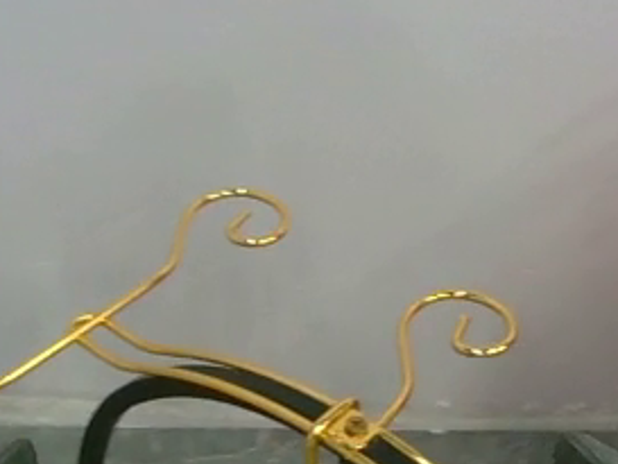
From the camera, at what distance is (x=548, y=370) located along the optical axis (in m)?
0.68

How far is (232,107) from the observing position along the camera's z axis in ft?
1.70

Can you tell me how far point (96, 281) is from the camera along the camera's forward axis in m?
0.58

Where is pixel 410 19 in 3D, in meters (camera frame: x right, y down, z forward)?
(0.056, -0.115, 0.500)

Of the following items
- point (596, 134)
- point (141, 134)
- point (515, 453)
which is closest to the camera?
point (141, 134)

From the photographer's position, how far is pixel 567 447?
13.6cm

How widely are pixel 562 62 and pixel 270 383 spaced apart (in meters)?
0.31

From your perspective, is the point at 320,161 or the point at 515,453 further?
the point at 515,453

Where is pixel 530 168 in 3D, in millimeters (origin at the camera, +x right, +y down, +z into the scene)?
(140, -39, 568)

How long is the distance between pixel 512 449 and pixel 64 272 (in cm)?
37.6

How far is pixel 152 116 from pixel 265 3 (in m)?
0.09

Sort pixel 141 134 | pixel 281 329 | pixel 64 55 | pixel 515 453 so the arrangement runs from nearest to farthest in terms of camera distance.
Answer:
pixel 64 55 < pixel 141 134 < pixel 281 329 < pixel 515 453

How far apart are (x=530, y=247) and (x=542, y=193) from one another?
0.04 metres

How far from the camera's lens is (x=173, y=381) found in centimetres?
34.0

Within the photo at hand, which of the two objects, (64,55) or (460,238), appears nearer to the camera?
(64,55)

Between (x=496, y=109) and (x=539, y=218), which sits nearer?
(x=496, y=109)

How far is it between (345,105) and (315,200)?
0.218 ft

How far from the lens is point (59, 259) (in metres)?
0.56

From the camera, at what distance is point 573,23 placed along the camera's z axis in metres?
0.51

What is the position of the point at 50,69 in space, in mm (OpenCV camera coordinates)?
(-140, -87, 491)

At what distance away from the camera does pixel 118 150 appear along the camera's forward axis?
1.721 feet

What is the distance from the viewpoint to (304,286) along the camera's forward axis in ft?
1.97

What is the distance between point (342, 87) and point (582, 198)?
0.607ft
